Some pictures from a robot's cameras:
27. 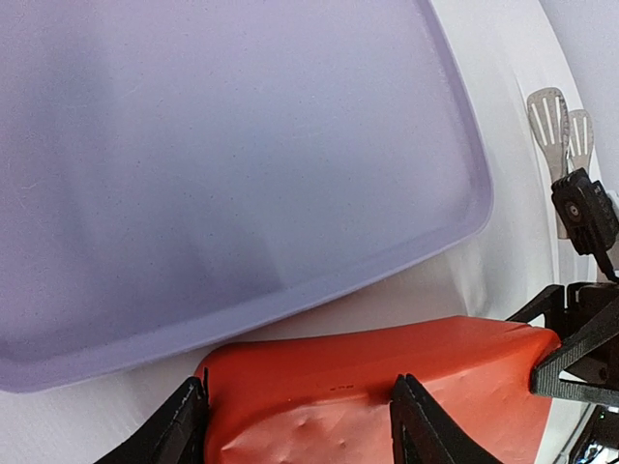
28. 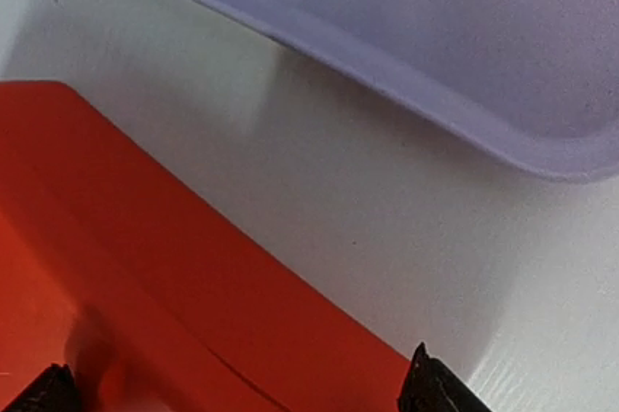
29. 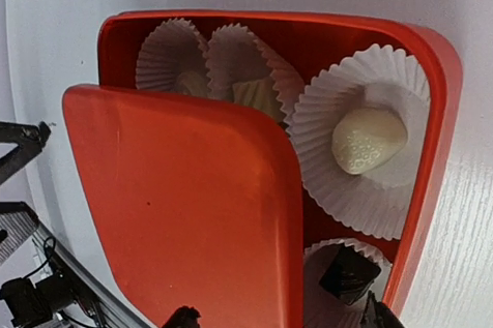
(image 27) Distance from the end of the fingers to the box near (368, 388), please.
approximately 2.1 cm
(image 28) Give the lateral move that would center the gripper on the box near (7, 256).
4.9 cm left
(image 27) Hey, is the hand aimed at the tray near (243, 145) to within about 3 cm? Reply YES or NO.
NO
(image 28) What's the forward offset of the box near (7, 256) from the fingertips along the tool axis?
approximately 1.6 cm
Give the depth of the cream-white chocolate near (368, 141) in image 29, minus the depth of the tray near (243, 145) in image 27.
3.1 cm
